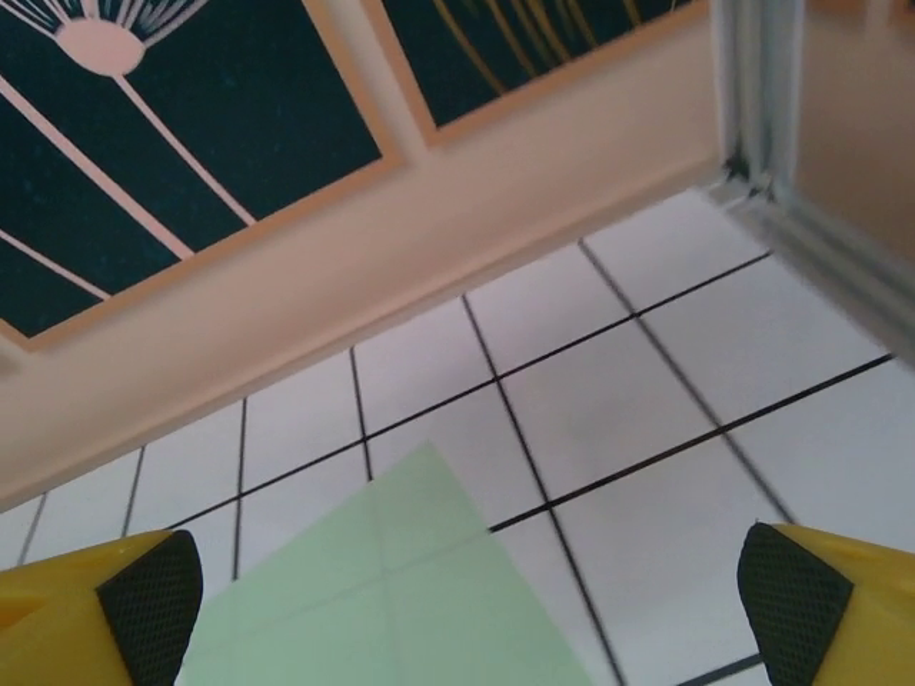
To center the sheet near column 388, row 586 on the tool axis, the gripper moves 4.1 cm to the left and 18.5 cm down.
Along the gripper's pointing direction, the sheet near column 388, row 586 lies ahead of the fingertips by 15.3 cm.
